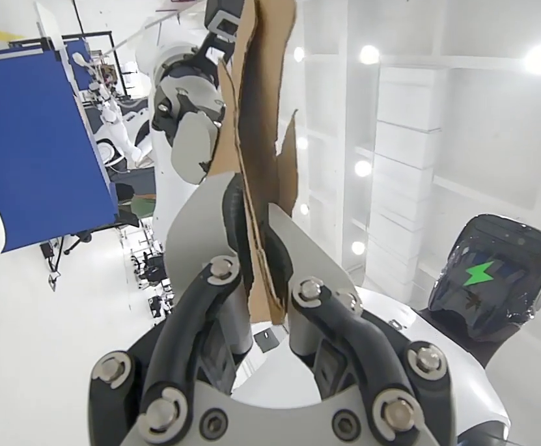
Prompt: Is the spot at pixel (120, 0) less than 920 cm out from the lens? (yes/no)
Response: Yes.

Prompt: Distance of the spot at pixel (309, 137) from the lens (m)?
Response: Close to 6.715 m.

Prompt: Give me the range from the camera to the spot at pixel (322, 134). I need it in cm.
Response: About 636.1 cm.

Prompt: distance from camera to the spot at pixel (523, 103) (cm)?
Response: Close to 363.3 cm.

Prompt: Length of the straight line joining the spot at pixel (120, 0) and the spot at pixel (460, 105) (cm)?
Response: 665.9 cm or so.

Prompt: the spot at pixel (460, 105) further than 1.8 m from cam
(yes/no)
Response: Yes.

